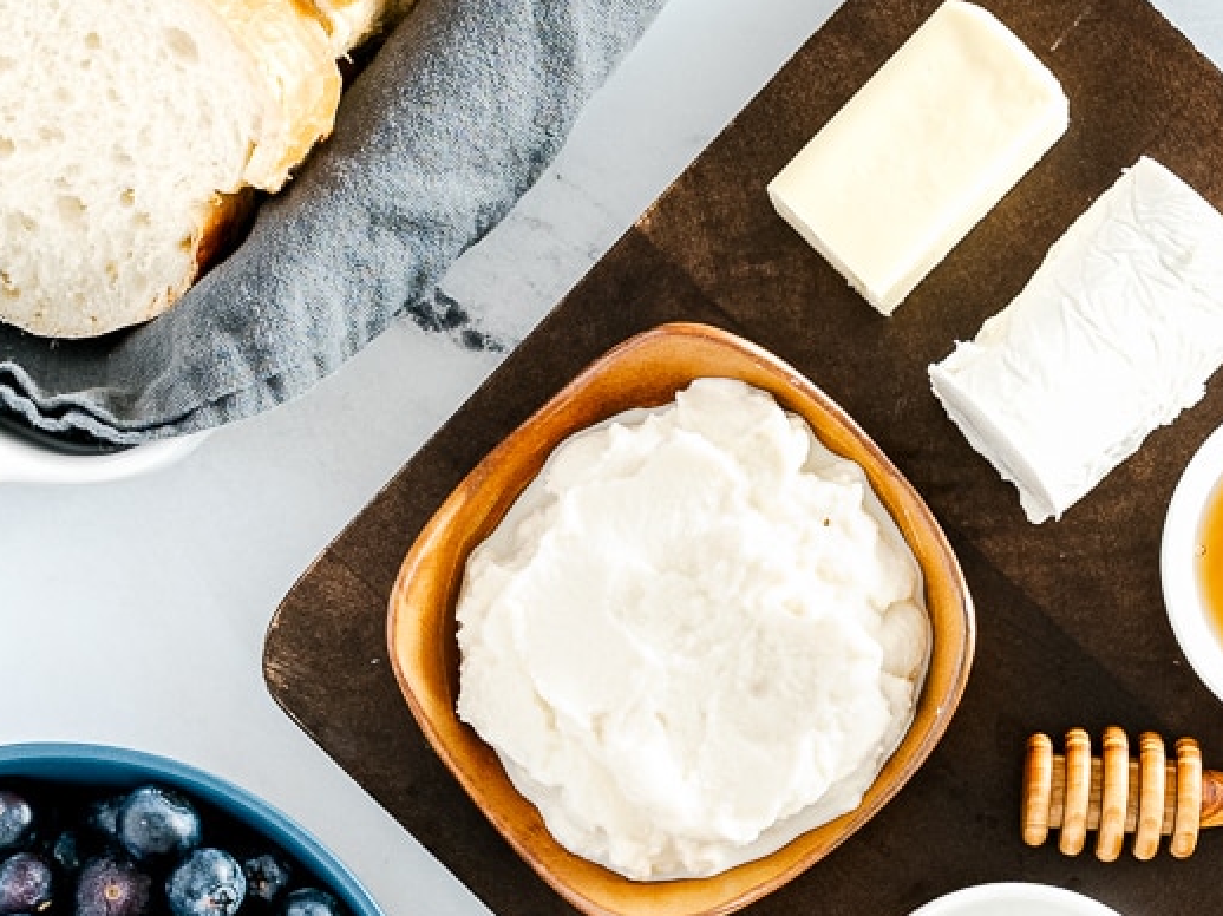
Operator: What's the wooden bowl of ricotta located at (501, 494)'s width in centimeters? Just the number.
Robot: 11.3
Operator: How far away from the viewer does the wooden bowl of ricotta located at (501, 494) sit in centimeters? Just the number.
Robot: 48.5
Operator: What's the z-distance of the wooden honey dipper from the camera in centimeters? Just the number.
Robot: 49.1
